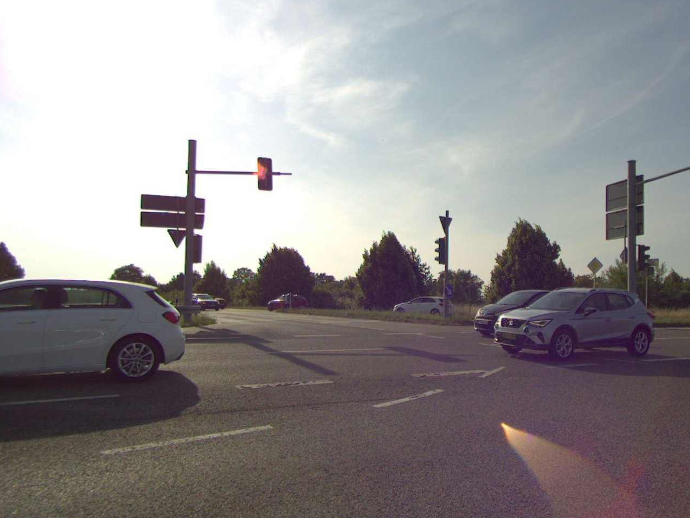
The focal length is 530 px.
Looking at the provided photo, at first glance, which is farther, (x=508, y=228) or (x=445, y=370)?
(x=508, y=228)

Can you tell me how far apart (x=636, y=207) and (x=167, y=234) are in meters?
20.9

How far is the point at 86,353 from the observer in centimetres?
758

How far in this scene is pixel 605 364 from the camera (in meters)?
10.2

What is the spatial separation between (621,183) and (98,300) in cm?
2426

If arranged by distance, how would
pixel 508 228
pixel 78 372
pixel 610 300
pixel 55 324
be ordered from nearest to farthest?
pixel 55 324, pixel 78 372, pixel 610 300, pixel 508 228

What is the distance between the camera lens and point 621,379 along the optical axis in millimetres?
8411

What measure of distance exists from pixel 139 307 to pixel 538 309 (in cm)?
854

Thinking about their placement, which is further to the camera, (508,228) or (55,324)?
(508,228)

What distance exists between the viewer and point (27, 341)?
727 centimetres

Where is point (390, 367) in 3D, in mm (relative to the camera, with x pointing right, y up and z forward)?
(825, -1850, 9392)

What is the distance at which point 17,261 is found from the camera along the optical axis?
54253 millimetres

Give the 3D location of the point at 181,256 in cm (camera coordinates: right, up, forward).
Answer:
(-665, 7, 2236)

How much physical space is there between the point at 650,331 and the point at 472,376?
6637 millimetres

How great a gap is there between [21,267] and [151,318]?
54.9 m

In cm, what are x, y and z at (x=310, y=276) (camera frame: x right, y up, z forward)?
(-410, -201, 6430)

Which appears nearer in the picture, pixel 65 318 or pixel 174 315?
pixel 65 318

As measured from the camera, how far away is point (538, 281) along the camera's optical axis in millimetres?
40947

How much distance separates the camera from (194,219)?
75.4ft

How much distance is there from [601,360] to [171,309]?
832 centimetres

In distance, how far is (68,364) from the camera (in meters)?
7.45

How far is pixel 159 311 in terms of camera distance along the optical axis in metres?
8.03

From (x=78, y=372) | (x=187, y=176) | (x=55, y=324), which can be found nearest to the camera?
(x=55, y=324)
